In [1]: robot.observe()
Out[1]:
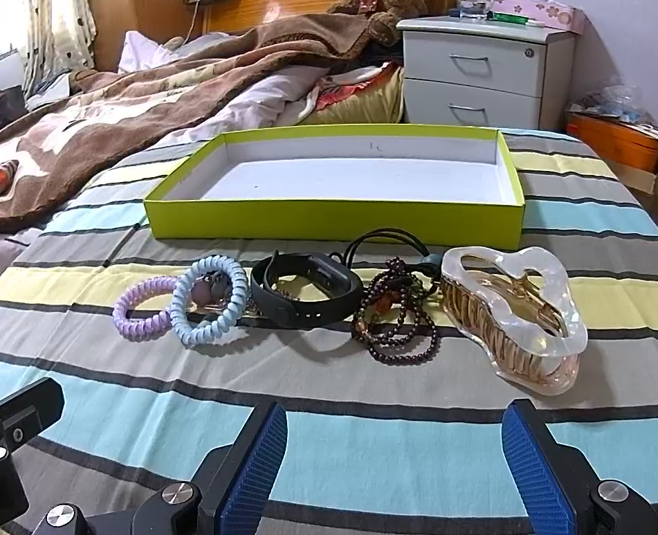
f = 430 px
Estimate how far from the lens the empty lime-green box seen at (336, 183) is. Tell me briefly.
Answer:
0.363 metres or so.
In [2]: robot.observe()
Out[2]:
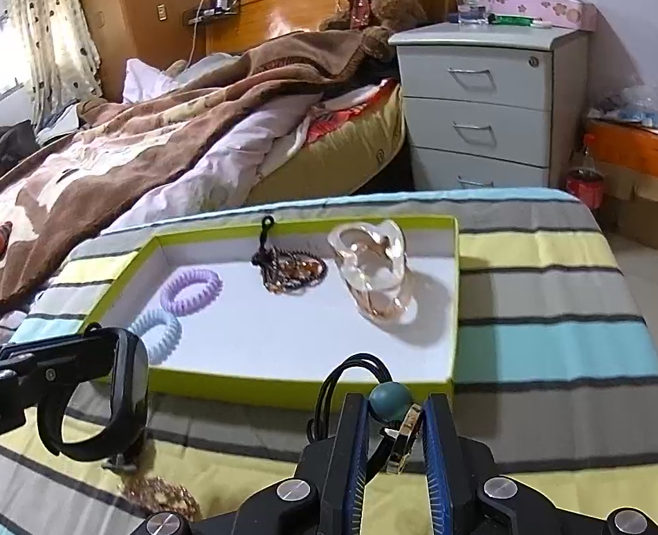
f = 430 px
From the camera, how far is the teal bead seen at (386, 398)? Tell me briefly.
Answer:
0.117 metres from the camera.
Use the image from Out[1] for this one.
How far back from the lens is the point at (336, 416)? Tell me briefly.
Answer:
Its depth is about 0.181 metres.
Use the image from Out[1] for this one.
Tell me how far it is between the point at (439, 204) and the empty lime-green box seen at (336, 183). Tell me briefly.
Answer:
They're about 0.127 metres apart.
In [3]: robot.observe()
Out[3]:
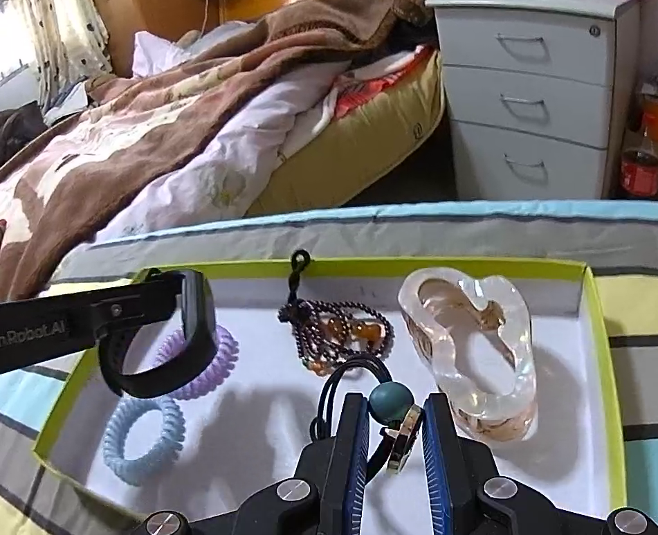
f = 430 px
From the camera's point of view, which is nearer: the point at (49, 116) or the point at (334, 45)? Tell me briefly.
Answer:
It looks like the point at (334, 45) is nearer.
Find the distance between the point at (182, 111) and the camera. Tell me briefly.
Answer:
Roughly 0.943 metres.
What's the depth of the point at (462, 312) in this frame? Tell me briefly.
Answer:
Roughly 0.183 metres from the viewpoint.
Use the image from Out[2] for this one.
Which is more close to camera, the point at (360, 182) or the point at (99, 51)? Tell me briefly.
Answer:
The point at (360, 182), it seems.
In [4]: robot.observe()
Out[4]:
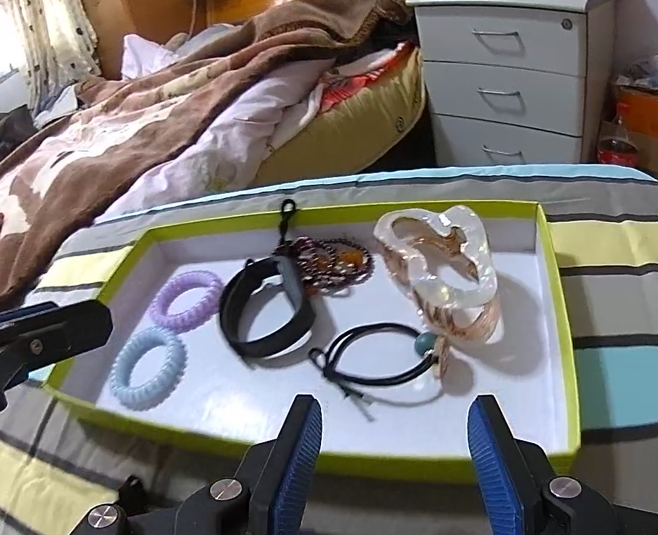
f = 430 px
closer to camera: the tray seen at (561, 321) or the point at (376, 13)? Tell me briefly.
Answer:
Pretty sure it's the tray seen at (561, 321).
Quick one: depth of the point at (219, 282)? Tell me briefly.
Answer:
About 0.277 metres from the camera.
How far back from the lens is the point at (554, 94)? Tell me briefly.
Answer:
Maybe 0.753 metres.
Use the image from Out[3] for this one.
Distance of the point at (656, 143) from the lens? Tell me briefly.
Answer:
Close to 0.758 metres.
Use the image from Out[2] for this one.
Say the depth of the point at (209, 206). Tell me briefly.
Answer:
Its depth is about 0.740 metres.
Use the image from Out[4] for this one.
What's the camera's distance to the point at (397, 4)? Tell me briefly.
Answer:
Roughly 0.881 metres.
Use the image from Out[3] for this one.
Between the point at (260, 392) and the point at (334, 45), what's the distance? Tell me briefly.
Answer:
~0.852 metres
